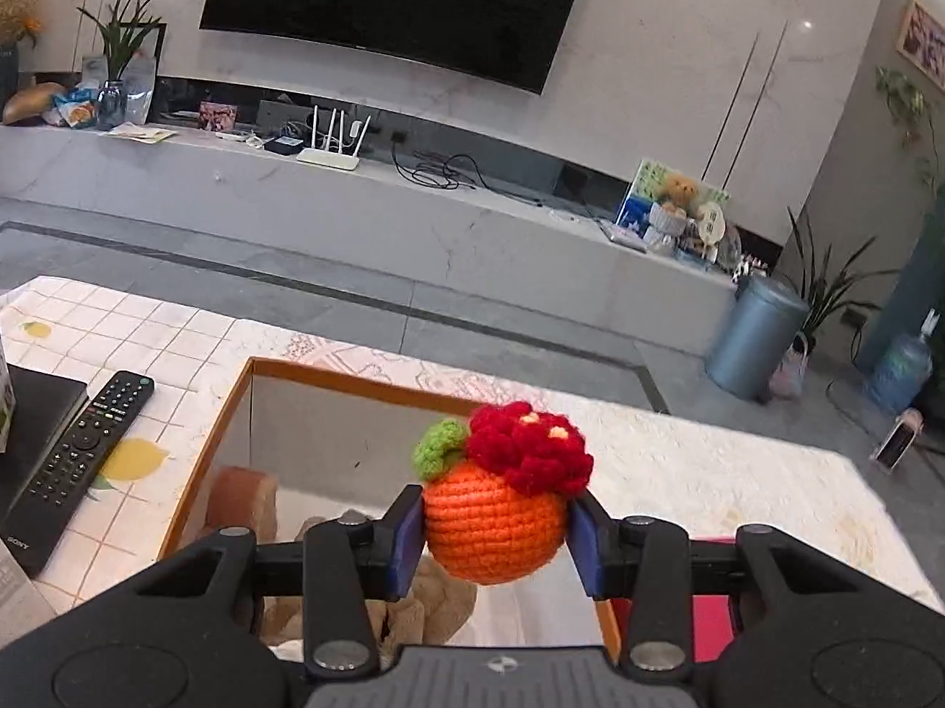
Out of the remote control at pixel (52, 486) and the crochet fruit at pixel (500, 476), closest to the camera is the crochet fruit.
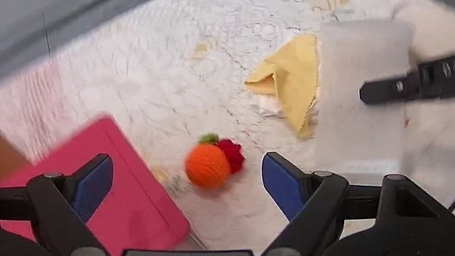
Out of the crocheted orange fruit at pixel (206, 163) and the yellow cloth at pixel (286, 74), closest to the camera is the crocheted orange fruit.
